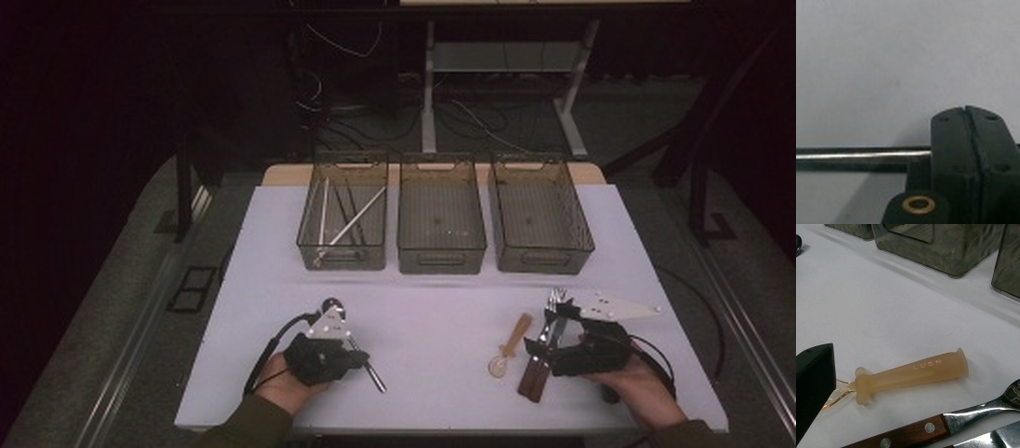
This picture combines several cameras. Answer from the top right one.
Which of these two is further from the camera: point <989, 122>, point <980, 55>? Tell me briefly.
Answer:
Point <980, 55> is farther.
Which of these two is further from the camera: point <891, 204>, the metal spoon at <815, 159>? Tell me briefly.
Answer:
The metal spoon at <815, 159> is farther.
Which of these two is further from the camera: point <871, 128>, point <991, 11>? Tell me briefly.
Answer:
Point <991, 11> is farther.
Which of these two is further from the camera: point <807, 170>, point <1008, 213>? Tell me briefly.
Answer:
Point <807, 170> is farther.
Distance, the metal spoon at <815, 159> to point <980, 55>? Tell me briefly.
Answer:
Around 6.2 centimetres, point to point.
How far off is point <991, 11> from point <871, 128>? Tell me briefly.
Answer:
Somewhere around 6.1 centimetres.
